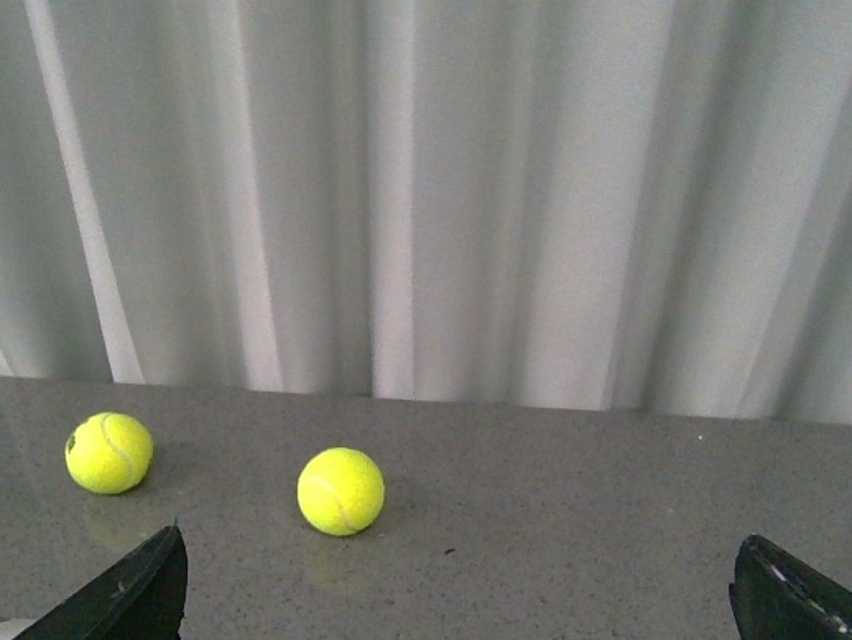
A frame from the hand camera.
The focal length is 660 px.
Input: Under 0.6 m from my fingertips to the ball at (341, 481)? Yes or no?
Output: yes
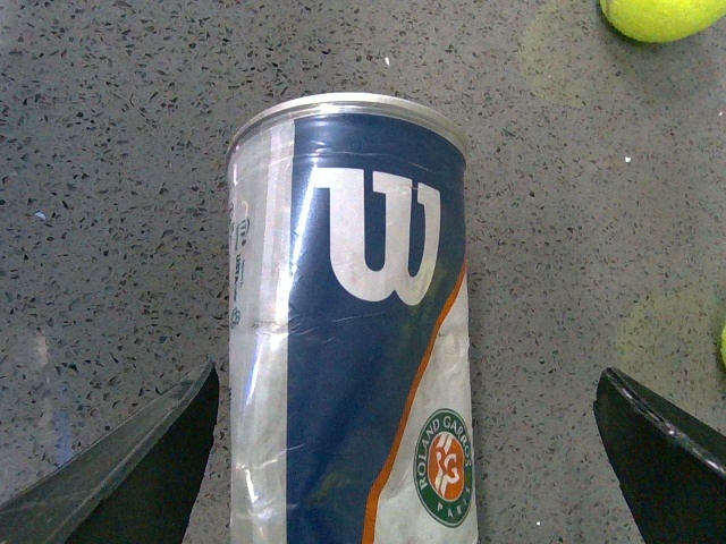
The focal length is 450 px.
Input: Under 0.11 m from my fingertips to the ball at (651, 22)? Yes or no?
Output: no
